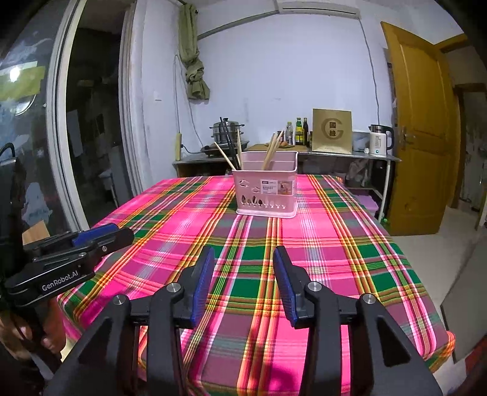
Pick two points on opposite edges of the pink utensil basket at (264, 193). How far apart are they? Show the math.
Actual size ≈ 14.1 cm
Edge pixels: (234, 184), (295, 184)
Size in the image = 295 - 234 = 61 px
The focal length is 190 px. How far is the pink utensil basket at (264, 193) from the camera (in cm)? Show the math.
Depth = focal length * actual size / size in the image = 190 * 14.1 / 61 = 43.9 cm
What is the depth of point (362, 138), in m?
1.244
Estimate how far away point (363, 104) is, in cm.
128.7
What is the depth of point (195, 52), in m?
1.294
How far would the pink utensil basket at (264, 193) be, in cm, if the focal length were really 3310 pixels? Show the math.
Depth = focal length * actual size / size in the image = 3310 * 14.1 / 61 = 765.1 cm
